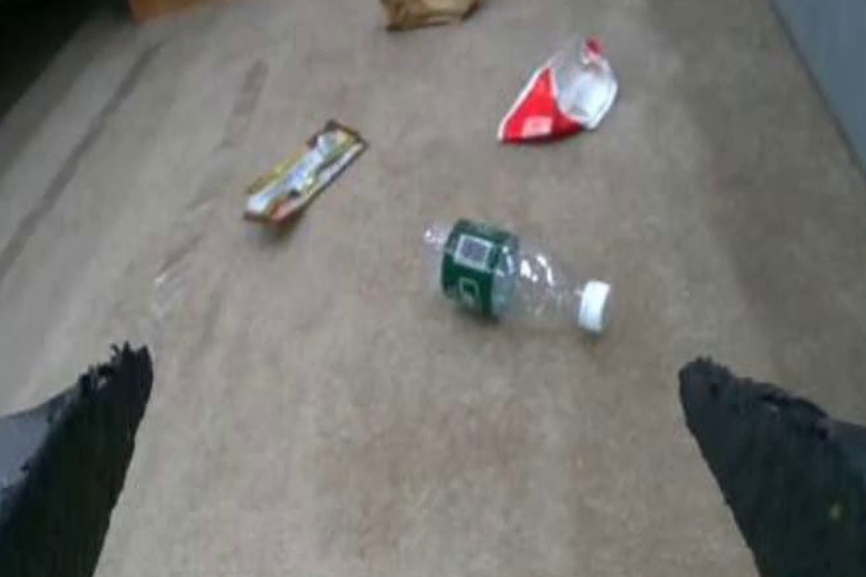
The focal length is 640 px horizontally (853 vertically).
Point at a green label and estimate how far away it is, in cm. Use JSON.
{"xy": [474, 245], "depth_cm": 57.3}
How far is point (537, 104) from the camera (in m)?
0.768
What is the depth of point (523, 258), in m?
0.569
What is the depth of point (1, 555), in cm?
7.4
